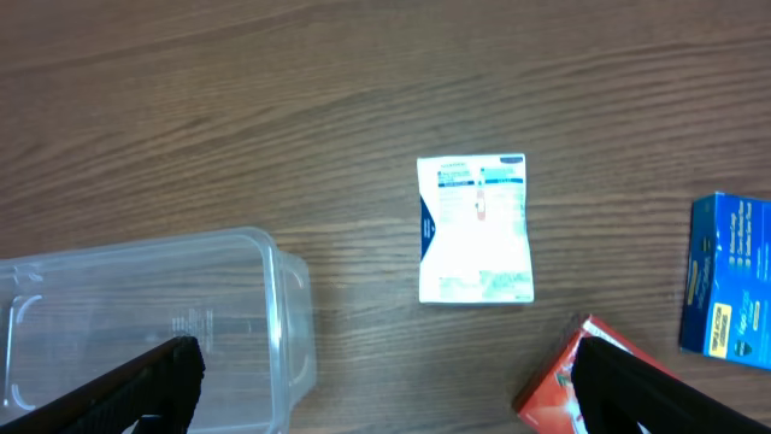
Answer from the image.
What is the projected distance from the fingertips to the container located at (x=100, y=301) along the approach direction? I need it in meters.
0.220 meters.

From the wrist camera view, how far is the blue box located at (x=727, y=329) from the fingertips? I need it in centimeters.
28.3 centimeters.

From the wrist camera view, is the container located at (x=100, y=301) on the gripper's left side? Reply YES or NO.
YES.

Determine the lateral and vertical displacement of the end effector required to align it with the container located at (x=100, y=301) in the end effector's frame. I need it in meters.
0.263 meters to the left and 0.152 meters down.

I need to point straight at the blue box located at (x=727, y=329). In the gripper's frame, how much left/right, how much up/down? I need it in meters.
0.228 meters to the right and 0.104 meters down.

